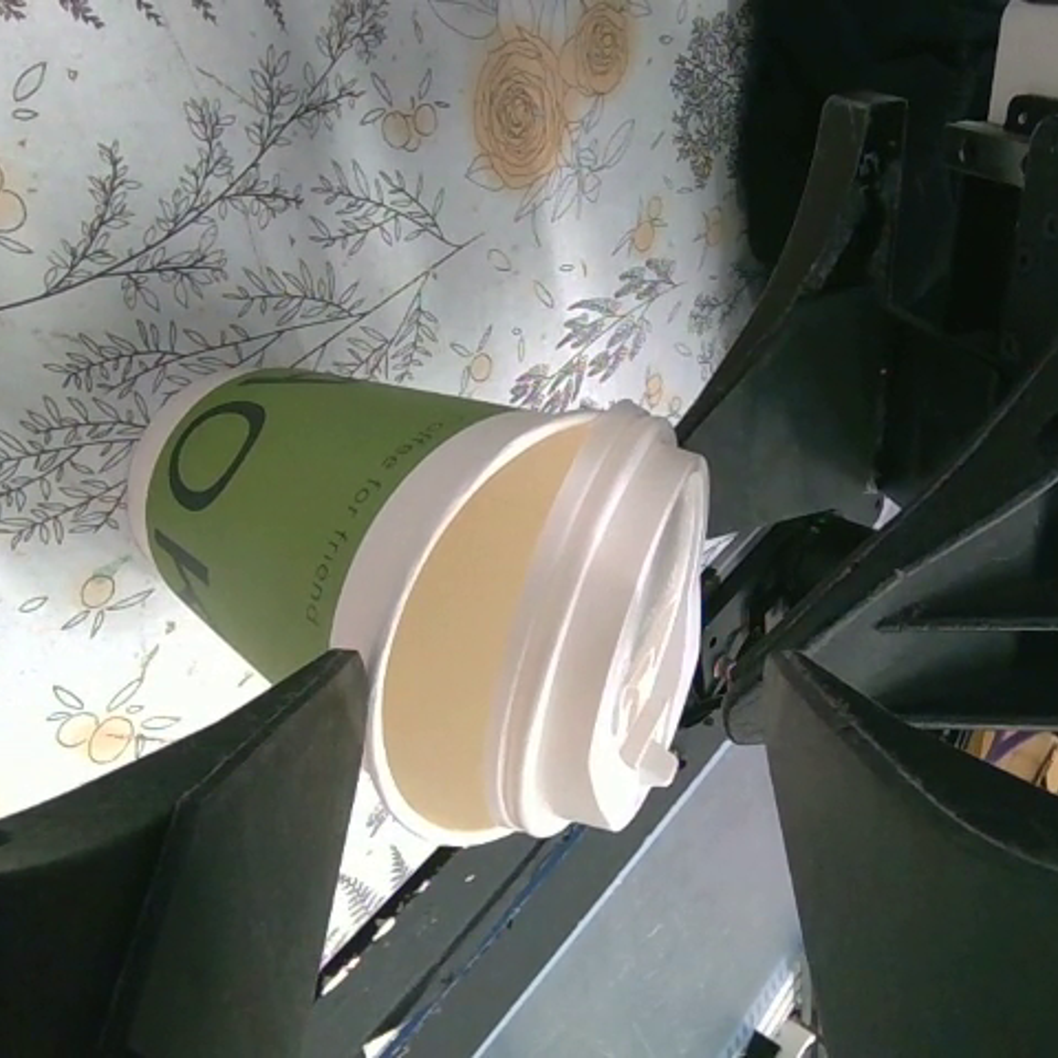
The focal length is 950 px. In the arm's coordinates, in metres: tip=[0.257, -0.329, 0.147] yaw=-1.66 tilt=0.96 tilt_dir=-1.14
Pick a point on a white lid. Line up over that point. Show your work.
White lid: at (607, 627)
Spot straight below the gripper: (543, 647)
Gap right in the picture: about 0.010 m
Gap up in the picture: about 0.002 m
Picture right, in the arm's axes = (cos(yaw), sin(yaw)) = (cos(-1.66), sin(-1.66)) = (-0.089, -0.996)
Picture up, in the arm's axes = (-sin(yaw), cos(yaw)) = (0.996, -0.089)
Move = gap right * picture right + gap up * picture up = 0.010 * (-0.089, -0.996) + 0.002 * (0.996, -0.089) = (0.001, -0.010) m
New position = tip + move = (0.257, -0.329) + (0.001, -0.010) = (0.258, -0.339) m
Distance to move = sqrt(0.001^2 + (-0.010)^2) = 0.010 m
Lined up before the move (within 0.02 m)? 0.010 < 0.02, so yes
